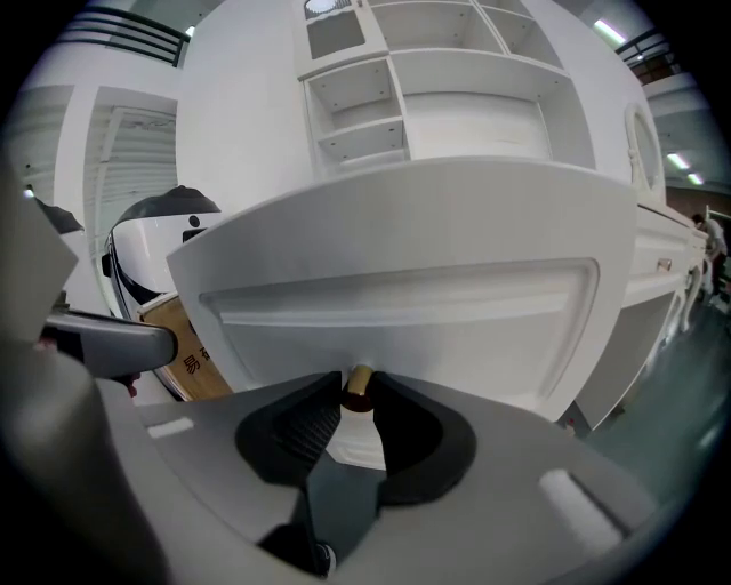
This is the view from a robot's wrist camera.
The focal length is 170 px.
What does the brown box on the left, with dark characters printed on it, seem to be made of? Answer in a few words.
Brown cardboard
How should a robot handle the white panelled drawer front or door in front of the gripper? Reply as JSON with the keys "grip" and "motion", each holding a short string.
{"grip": "Hold the handle firmly between both fingers without twisting it", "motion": "Pull slowly and steadily, and stop if it resists"}
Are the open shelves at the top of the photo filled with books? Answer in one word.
No
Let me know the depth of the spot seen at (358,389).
3.8 inches
